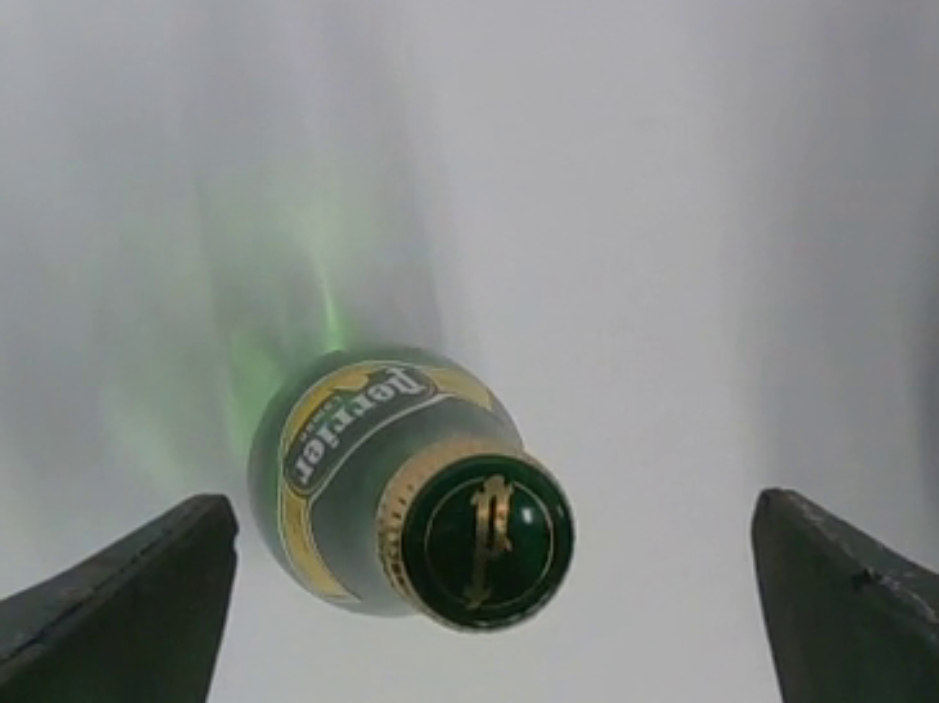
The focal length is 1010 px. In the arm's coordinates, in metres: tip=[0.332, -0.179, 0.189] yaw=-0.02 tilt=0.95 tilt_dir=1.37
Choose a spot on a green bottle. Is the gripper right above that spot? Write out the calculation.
Green bottle: pixel (400, 495)
Where the gripper would land: (490, 512)
Gap right in the image ≈ -0.014 m
Gap up in the image ≈ 0.003 m
Image right, in the arm's axes = (cos(yaw), sin(yaw)) = (cos(-0.02), sin(-0.02)) = (1.000, -0.020)
Image up, in the arm's axes = (-sin(yaw), cos(yaw)) = (0.020, 1.000)
Move = gap right × image right + gap up × image up = -0.014 × (1.000, -0.020) + 0.003 × (0.020, 1.000) = (-0.014, 0.003) m
Target = tip + move = (0.332, -0.179) + (-0.014, 0.003) = (0.318, -0.176) m
Distance to move = √((-0.014)² + 0.003²) = 0.014 m
Lined up (within 0.02 m)? 0.014 < 0.02, so yes
